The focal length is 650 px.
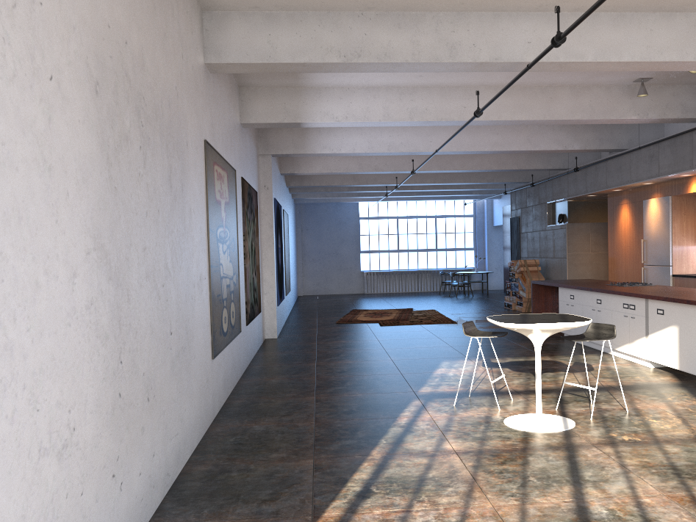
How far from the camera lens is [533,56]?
6599 millimetres

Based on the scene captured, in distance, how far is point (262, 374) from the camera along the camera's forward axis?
866cm

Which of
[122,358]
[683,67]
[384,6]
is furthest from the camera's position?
[683,67]

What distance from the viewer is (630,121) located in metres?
9.81

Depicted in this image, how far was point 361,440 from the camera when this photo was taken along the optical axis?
5427mm

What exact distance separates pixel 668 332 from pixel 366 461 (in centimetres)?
467

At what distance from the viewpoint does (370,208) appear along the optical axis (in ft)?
84.0

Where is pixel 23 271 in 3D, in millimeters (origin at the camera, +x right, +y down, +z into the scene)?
(-1164, 38, 2385)

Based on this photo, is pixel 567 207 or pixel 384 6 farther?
pixel 567 207

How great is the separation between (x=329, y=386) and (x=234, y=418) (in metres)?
1.65

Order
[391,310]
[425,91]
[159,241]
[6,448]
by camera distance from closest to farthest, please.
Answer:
[6,448]
[159,241]
[425,91]
[391,310]

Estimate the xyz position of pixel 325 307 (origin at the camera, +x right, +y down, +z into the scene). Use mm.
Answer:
(-642, 1381, 19080)

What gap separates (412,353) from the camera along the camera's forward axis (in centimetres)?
1000

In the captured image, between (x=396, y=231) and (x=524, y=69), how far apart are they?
19333 mm

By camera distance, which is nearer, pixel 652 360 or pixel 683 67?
pixel 683 67

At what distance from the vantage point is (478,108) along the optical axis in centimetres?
824

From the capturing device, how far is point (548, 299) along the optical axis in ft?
40.3

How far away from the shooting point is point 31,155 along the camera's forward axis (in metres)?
2.49

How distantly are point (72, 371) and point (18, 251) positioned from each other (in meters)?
0.68

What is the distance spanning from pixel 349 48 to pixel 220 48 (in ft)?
4.15

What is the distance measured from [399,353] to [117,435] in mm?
6970

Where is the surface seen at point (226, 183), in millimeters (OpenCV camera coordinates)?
(-1419, -902, 7706)

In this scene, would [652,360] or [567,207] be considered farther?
[567,207]
